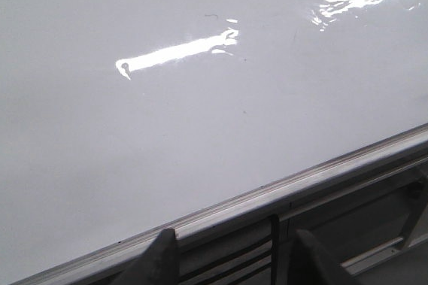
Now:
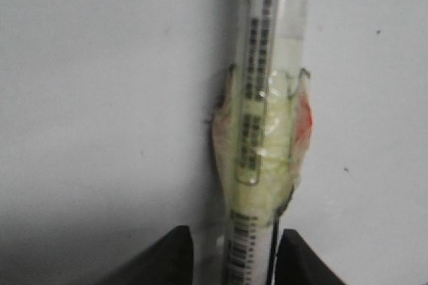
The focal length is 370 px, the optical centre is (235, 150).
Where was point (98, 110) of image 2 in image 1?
[152, 88]
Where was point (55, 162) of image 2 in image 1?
[139, 105]
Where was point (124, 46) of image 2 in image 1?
[159, 68]
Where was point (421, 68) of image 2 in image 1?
[261, 72]
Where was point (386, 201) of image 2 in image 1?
[262, 127]
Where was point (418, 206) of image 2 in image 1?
[278, 130]
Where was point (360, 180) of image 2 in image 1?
[248, 117]
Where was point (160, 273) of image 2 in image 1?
on the gripper
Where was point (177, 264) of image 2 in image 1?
on the gripper
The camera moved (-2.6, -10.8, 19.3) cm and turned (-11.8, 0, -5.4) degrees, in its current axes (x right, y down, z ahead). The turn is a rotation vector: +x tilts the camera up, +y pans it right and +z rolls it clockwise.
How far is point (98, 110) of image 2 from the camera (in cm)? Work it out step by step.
Same point in image 1: (152, 88)
Lens distortion: small
Without the rotation = (152, 88) rotated by (11.8, 0, 5.4) degrees = (157, -2)
Parallax in y = -2 - 110 = -112 px
Pixels from centre = -2 - 150 = -152 px
Depth = (focal length * move down - pixels from centre * move ahead) / parallax = (370 * (-10.8) - (-152) * 19.3) / (-112) = (-3996 - (-2933.6)) / (-112) = -1062.4 / (-112) = 9.5 cm
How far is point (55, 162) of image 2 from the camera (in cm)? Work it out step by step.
Same point in image 1: (139, 105)
Lens distortion: small
Without the rotation = (139, 105) rotated by (11.8, 0, 5.4) degrees = (143, 15)
Parallax in y = 15 - 162 = -147 px
Pixels from centre = 15 - 150 = -135 px
Depth = (focal length * move down - pixels from centre * move ahead) / parallax = (370 * (-10.8) - (-135) * 19.3) / (-147) = (-3996 - (-2605.5)) / (-147) = -1390.5 / (-147) = 9.5 cm
